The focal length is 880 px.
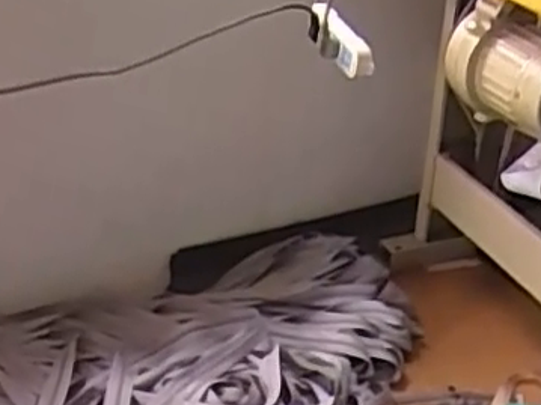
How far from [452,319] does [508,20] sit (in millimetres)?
575

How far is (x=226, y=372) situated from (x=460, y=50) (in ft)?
2.095

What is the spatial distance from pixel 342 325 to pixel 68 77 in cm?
62.8

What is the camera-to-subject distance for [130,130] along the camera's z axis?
4.629 feet

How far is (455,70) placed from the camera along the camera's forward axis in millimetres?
1488

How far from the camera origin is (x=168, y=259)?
169.5cm

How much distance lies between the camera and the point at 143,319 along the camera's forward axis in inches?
61.97

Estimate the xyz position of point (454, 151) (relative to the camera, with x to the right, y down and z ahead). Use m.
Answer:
(0.366, -0.101, 1.742)

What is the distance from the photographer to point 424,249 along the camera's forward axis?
1782 mm

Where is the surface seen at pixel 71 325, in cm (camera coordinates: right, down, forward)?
(-33.8, 21.1, 151.6)

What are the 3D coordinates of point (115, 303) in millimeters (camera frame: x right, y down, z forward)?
(-284, 186, 1632)

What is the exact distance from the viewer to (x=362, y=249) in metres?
1.723

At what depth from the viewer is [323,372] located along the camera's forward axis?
142.9cm

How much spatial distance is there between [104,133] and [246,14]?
29.6 centimetres

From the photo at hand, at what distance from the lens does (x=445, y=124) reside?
166.1 cm

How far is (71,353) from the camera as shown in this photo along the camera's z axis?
147.9cm

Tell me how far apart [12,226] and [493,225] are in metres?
0.903

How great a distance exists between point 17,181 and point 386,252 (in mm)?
723
